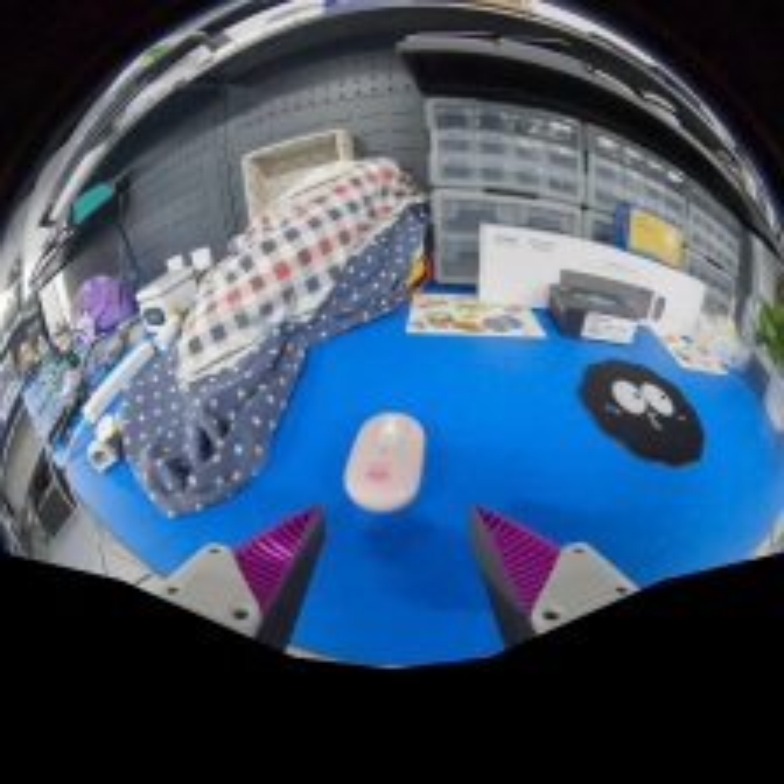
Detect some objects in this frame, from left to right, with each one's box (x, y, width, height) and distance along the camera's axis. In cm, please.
1. blue polka dot cloth: [119, 203, 311, 315], 26.9 cm
2. beige storage basket: [242, 130, 112, 90], 57.3 cm
3. pink computer mouse: [343, 413, 81, 98], 22.2 cm
4. sticker sheet: [406, 294, 140, 46], 49.0 cm
5. white product box: [480, 224, 224, 116], 45.0 cm
6. small black box: [550, 284, 87, 59], 38.7 cm

